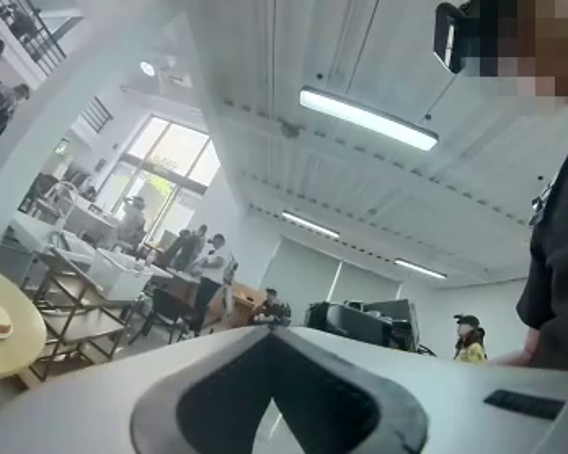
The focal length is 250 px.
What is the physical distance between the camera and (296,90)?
2.098m

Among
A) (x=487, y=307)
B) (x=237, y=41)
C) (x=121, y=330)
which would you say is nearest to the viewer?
(x=121, y=330)

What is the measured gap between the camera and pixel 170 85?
5.476 m

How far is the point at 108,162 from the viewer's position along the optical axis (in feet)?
15.925

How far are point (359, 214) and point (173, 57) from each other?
18.432 ft

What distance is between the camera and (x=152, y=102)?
5.291 metres

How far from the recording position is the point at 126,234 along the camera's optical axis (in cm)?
347.5

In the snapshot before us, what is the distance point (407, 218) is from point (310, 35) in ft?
9.654

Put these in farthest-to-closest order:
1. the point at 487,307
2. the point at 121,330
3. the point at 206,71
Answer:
the point at 487,307 → the point at 206,71 → the point at 121,330

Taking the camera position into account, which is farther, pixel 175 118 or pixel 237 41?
pixel 175 118

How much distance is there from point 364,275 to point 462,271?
1.884 metres

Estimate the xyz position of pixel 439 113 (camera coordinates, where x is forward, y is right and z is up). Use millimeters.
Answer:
(1706, 1293, 902)

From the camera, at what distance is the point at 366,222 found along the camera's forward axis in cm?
428.3

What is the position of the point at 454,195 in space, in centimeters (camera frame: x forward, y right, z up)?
(256.2, 200.3, 33.4)

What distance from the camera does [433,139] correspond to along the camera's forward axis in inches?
64.10

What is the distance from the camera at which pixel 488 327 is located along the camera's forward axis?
3.701m

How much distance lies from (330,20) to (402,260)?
421.9cm

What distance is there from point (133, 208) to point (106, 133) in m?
3.006

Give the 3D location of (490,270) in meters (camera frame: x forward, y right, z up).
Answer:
(4.039, 4.004, -0.930)

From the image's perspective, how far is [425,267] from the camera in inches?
172.12

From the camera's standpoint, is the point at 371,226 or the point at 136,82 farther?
the point at 136,82

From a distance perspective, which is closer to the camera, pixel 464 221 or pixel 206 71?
pixel 206 71

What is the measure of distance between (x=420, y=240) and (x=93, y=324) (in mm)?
4568
